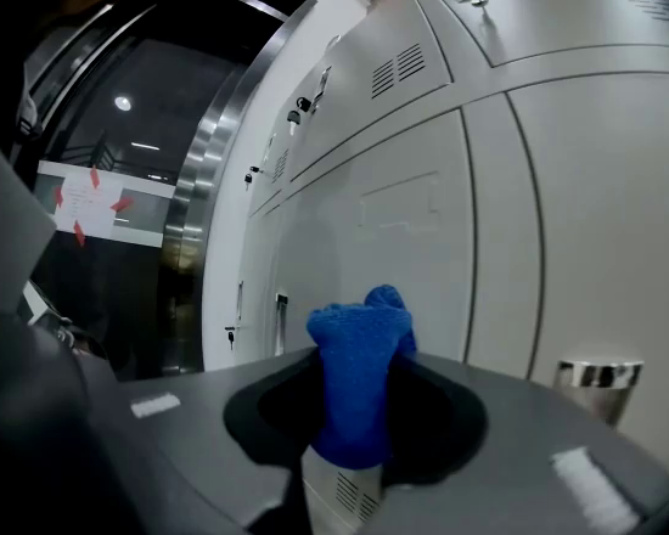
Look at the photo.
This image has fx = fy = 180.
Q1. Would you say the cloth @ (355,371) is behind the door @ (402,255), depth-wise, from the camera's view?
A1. no

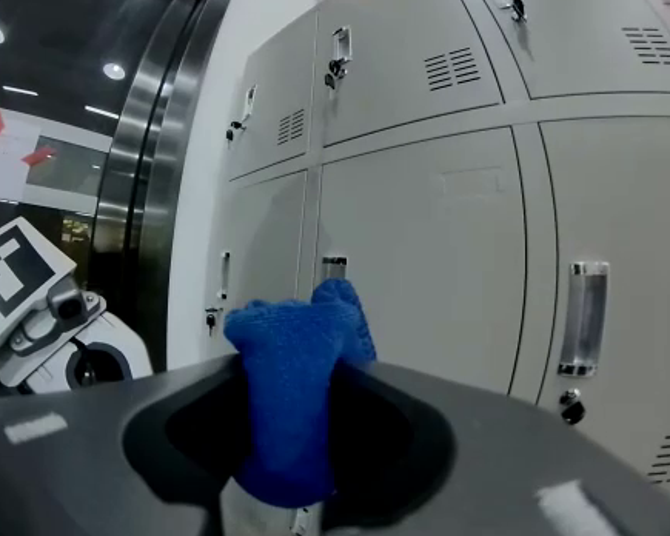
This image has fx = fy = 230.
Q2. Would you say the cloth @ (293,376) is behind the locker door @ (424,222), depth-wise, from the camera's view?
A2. no

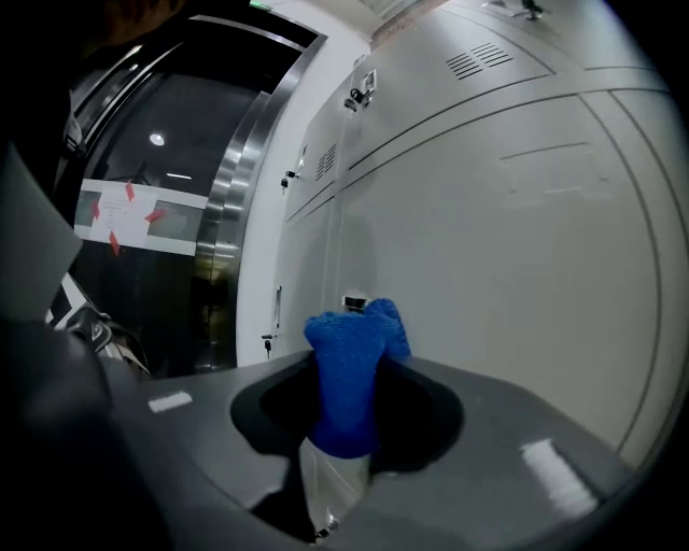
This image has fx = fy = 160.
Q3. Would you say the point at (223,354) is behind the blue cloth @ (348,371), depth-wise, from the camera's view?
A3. yes

